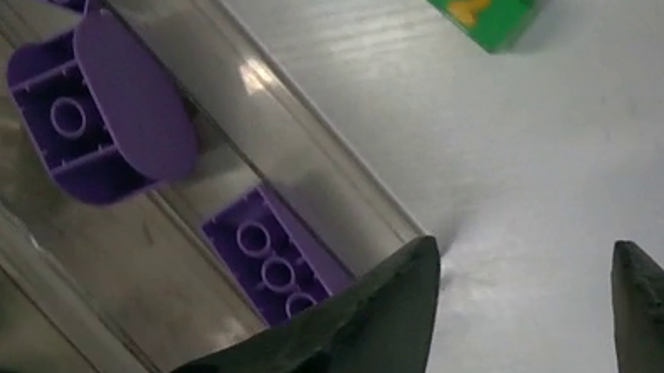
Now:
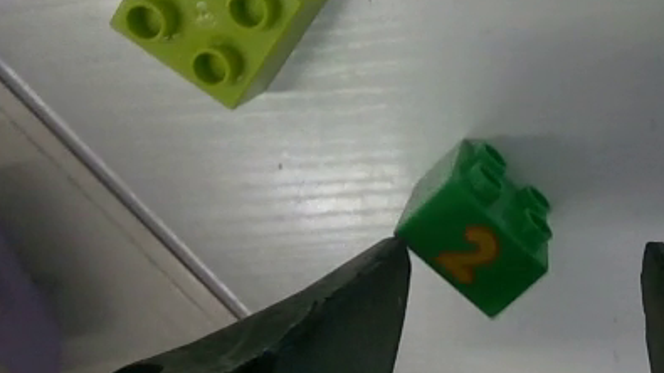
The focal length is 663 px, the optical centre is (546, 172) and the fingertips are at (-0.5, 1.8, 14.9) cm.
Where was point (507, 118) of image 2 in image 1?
out of view
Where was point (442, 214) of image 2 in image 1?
out of view
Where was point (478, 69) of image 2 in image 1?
out of view
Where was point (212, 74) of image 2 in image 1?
out of view
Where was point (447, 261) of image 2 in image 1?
[455, 8]
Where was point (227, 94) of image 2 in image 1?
out of view
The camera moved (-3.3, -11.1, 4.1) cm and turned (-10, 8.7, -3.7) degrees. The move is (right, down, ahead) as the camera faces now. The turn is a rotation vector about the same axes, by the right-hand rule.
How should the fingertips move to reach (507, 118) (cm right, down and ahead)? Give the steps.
Same point in image 1: out of view, so can't triangulate
Estimated depth ~ 17.2 cm
Right of the camera = (x - centre x) * depth / focal length = (507 - 546) * 17.2 / 663 = -1.0 cm
Down from the camera = (y - centre y) * depth / focal length = (118 - 172) * 17.2 / 663 = -1.4 cm
From the fingertips = (right, down, depth) - fingertips = (-1.0, -1.4, 17.2) - (-0.5, 1.8, 14.9) = (-0.5, -3.2, 2.3) cm
If I closed now, would that point be between the fingertips? no
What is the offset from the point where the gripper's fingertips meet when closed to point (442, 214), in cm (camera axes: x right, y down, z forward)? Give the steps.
Same point in image 1: out of view, so can't triangulate
Estimated depth ~ 14.8 cm
Right of the camera = (x - centre x) * depth / focal length = (442 - 546) * 14.8 / 663 = -2.3 cm
Down from the camera = (y - centre y) * depth / focal length = (214 - 172) * 14.8 / 663 = 0.9 cm
From the fingertips = (right, down, depth) - fingertips = (-2.3, 0.9, 14.8) - (-0.5, 1.8, 14.9) = (-1.8, -0.9, -0.1) cm
If I closed now, would that point be between the fingertips? maybe
